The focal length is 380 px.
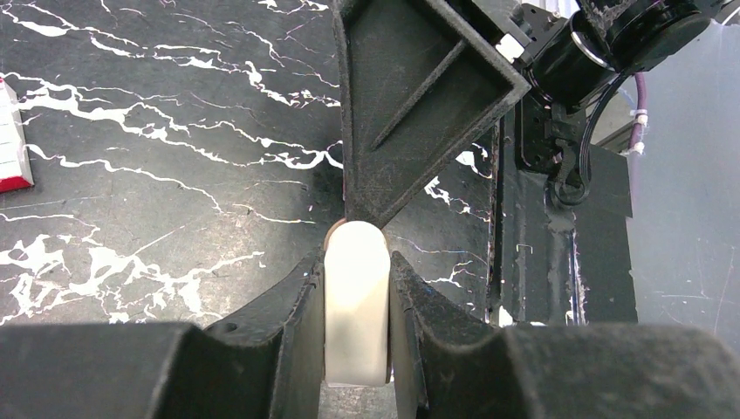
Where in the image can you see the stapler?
(356, 296)

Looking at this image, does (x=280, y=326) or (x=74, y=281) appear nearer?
(x=280, y=326)

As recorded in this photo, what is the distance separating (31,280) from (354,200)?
18.9 centimetres

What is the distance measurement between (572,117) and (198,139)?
0.323 metres

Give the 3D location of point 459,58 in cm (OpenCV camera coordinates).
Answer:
(3.1, -5.0, 12.2)

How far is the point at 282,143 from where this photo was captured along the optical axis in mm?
269

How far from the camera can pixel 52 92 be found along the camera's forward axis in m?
0.240

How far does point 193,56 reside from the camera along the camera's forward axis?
276 millimetres

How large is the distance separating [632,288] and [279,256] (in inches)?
10.96

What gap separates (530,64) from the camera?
13.53 inches

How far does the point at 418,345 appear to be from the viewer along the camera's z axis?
65 millimetres

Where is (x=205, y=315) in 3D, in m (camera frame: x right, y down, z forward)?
(-0.091, 0.059, 0.216)

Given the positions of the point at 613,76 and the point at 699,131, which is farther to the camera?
the point at 699,131

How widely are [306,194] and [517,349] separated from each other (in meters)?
0.234

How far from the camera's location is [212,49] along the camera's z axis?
282 mm

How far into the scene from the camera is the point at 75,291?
0.204 metres

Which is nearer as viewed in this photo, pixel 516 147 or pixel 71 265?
pixel 71 265

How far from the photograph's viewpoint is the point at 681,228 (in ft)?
1.113
